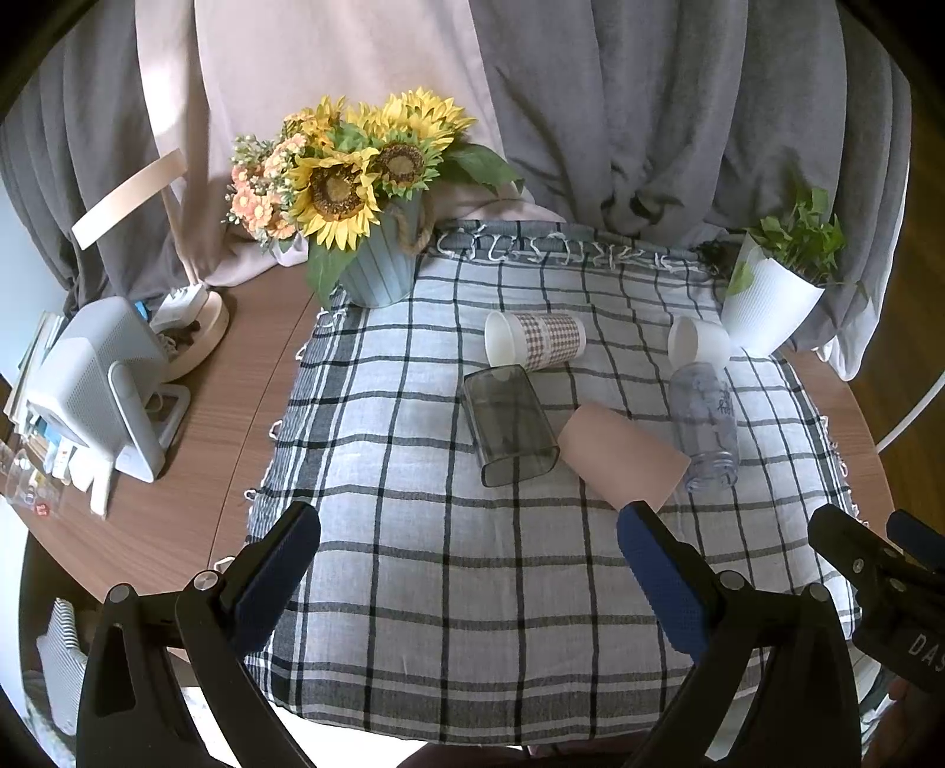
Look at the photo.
Is the houndstooth paper cup at pixel (530, 339) wider than 10cm in width? Yes or no?
No

Consider the houndstooth paper cup at pixel (530, 339). Is the white cup at pixel (694, 339) to its right or its left in the image?
Right

The white cup at pixel (694, 339) stays where it is. Does the cloth at pixel (458, 611) need to move up or down in the image to get there?
Up

In the camera view, which way is the cloth at pixel (458, 611) from the white cup at pixel (694, 339): left or right?
Left

in the photo, does the cloth at pixel (458, 611) have to go down or up to get to the houndstooth paper cup at pixel (530, 339)?
Up

